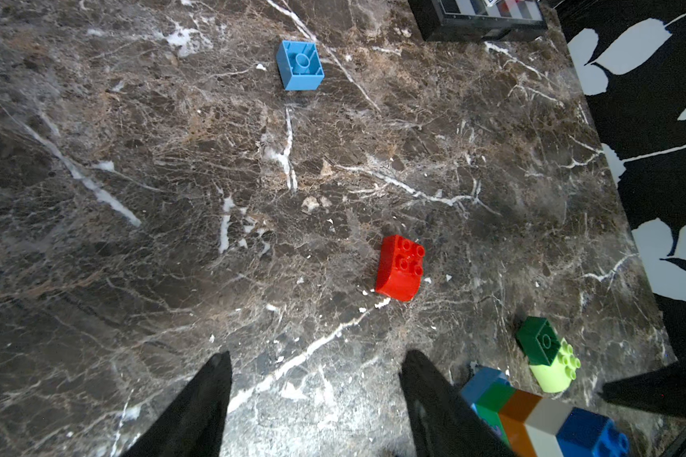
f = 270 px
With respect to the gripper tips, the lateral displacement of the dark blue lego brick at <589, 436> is 6.9 inches right.
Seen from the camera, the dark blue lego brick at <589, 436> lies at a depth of 6.7 inches.
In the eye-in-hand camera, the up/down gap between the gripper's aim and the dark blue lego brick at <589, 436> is 4.3 inches down.
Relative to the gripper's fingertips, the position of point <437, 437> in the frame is lower.
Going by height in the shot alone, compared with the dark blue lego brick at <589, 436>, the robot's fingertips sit higher.
